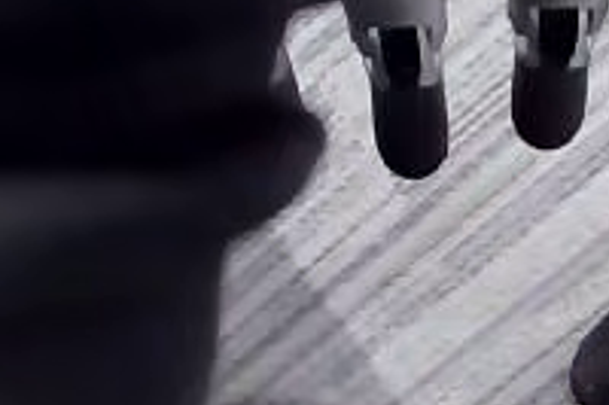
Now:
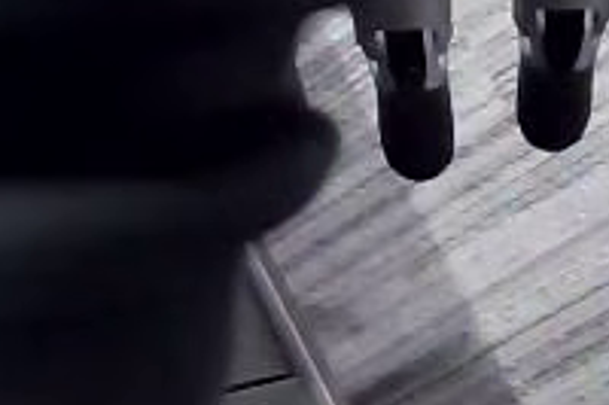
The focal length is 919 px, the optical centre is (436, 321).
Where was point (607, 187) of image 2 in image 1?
[518, 266]
